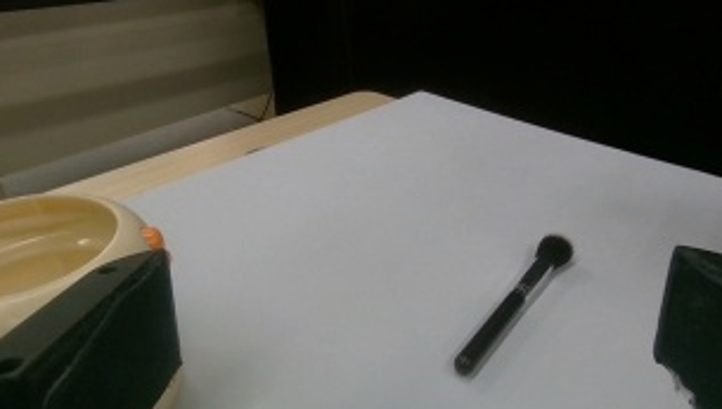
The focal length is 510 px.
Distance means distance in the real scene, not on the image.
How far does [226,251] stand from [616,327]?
26.7 centimetres

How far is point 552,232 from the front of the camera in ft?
1.331

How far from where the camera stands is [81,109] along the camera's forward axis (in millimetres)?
1445

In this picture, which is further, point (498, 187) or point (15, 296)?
point (498, 187)

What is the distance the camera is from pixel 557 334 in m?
0.307

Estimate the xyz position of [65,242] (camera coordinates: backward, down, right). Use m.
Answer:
(-0.253, 0.019, -0.147)

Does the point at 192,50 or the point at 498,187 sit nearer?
the point at 498,187

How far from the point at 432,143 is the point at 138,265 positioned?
0.488 meters

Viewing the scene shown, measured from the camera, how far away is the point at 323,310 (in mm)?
319

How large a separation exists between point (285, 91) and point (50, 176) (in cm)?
69.8

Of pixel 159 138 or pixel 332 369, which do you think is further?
pixel 159 138

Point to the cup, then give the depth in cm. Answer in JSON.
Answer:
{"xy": [8, 261], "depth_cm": 24.2}

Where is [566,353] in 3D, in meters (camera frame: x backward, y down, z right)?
(-0.293, 0.087, 0.120)

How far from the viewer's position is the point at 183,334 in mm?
298

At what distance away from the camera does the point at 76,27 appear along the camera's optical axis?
1.375m

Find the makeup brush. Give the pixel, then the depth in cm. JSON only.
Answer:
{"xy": [512, 306], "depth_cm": 31.3}

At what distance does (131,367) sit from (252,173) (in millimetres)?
412

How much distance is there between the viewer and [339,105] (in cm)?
70.3

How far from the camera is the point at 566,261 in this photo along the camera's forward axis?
14.15 inches
